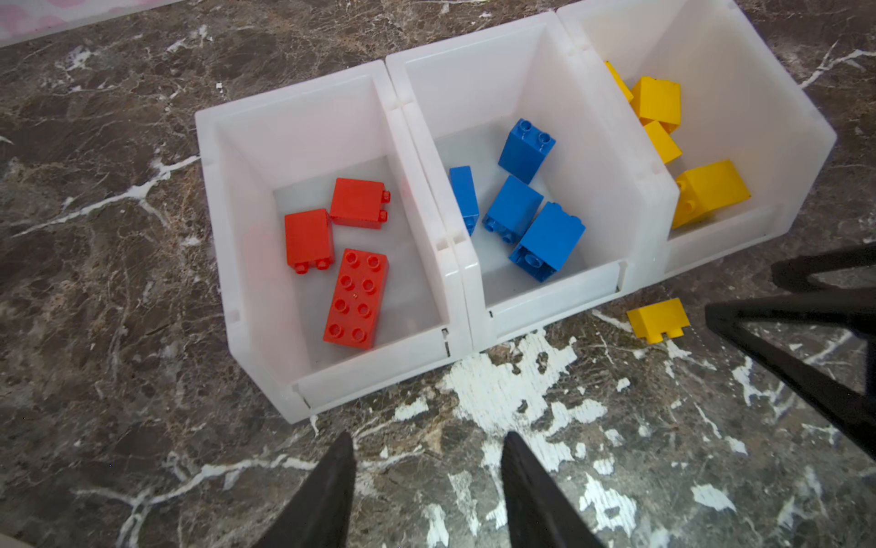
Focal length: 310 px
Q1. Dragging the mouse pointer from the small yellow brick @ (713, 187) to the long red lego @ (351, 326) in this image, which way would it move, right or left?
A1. left

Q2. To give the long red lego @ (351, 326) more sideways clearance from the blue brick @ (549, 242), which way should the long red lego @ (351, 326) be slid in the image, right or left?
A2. left

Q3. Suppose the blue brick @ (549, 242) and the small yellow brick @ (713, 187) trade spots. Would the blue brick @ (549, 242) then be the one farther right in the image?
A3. yes

